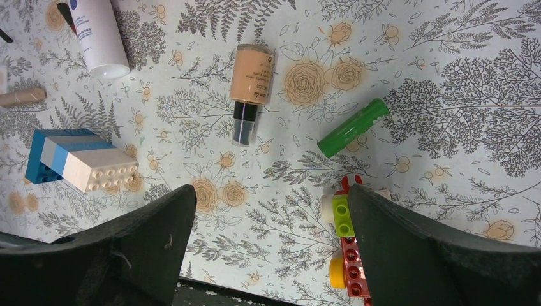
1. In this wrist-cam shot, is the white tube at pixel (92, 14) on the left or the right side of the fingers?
left
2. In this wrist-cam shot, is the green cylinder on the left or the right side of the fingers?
right
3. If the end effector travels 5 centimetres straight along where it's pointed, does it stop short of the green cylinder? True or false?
true
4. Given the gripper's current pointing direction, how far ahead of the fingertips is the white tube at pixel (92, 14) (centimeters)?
23.6
